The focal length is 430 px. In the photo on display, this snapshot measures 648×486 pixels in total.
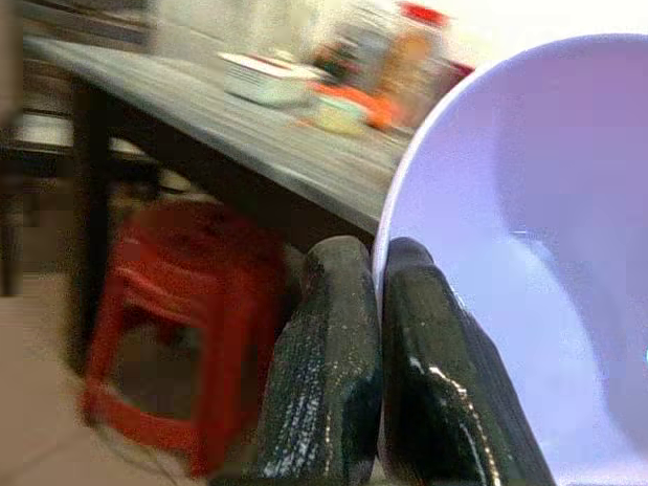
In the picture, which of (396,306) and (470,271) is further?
(470,271)

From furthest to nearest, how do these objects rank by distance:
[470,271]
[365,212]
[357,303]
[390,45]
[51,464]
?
[390,45]
[51,464]
[365,212]
[470,271]
[357,303]

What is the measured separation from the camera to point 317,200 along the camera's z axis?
1.337 feet

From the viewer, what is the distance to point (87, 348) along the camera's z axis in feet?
3.196

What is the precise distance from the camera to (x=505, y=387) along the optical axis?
6.1 cm

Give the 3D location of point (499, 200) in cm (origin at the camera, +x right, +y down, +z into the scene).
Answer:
(5.3, -1.3, 12.6)

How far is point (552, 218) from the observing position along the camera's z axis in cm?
13.2

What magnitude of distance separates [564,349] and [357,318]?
10.3 centimetres

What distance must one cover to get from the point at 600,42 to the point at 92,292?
3.333 ft

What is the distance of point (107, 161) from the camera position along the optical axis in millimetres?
848

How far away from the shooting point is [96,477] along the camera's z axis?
2.686ft

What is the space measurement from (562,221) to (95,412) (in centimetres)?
102.6

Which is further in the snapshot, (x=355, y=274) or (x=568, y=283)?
(x=568, y=283)

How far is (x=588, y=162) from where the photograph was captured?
123mm

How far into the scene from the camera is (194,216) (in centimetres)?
91.1

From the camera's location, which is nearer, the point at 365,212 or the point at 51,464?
the point at 365,212

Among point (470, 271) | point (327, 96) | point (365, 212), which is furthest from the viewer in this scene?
point (327, 96)

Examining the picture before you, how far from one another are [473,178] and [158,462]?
3.172 feet

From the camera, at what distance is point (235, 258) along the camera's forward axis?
83.1cm

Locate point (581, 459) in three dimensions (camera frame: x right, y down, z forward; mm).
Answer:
(77, 65, 127)

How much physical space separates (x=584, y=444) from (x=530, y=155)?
0.293 feet

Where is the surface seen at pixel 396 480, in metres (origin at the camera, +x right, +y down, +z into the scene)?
(0.012, 0.038, 0.068)

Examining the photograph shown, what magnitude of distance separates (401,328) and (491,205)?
0.247 feet
